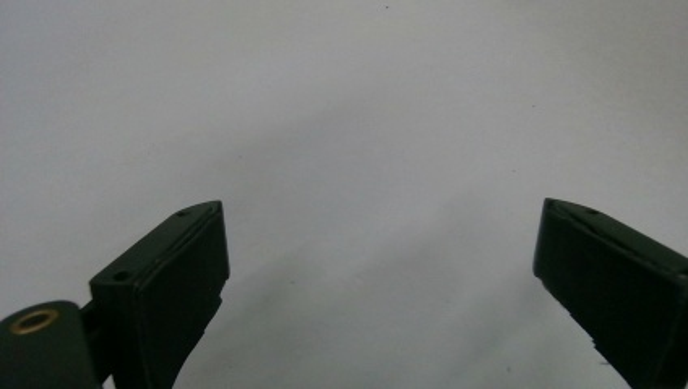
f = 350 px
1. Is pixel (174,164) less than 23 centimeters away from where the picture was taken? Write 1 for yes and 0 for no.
1
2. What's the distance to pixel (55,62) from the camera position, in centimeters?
Around 17.5 centimeters
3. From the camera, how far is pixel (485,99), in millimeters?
Around 164 millimeters
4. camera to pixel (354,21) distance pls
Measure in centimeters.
Around 19.3 centimeters
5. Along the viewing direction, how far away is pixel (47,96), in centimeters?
Around 16.4 centimeters
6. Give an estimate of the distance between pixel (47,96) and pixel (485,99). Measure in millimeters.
Around 205 millimeters
